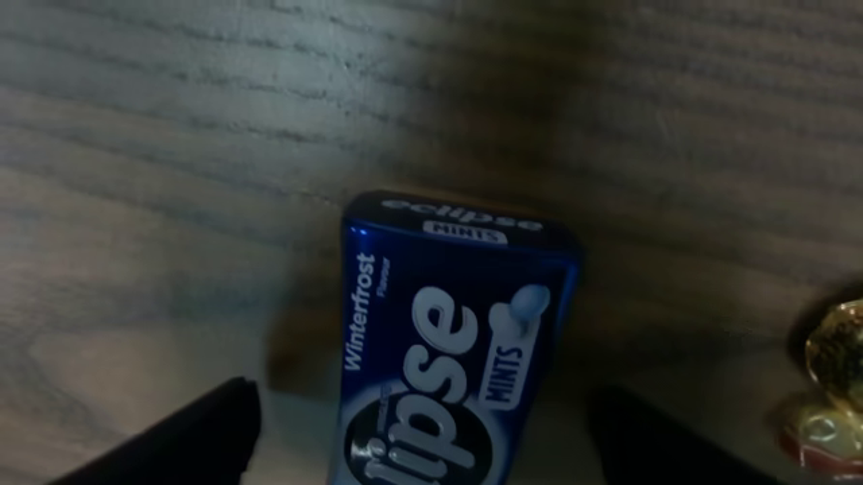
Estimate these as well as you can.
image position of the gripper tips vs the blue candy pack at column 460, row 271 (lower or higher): Lower.
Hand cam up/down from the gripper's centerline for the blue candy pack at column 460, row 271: Up.
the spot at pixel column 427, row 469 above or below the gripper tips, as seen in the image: Below.
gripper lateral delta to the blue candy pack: 0.2 inches right.
